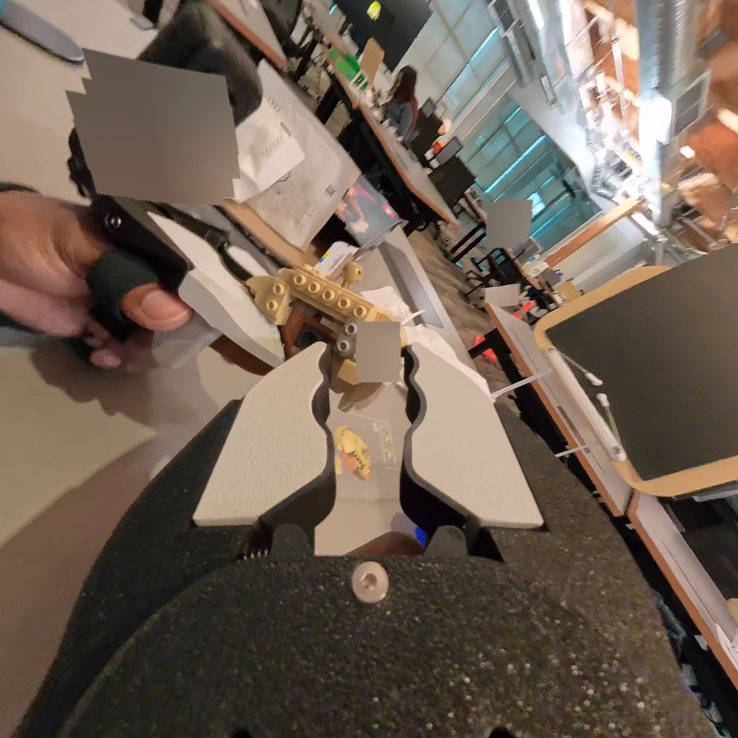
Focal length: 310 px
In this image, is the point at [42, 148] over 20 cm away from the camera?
yep
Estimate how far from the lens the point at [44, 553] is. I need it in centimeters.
about 15.8 cm
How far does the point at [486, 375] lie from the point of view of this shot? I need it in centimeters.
about 331.1 cm
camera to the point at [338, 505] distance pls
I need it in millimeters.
about 287 mm
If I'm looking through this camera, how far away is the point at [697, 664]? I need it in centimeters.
about 121.9 cm
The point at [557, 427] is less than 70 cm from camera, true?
nope
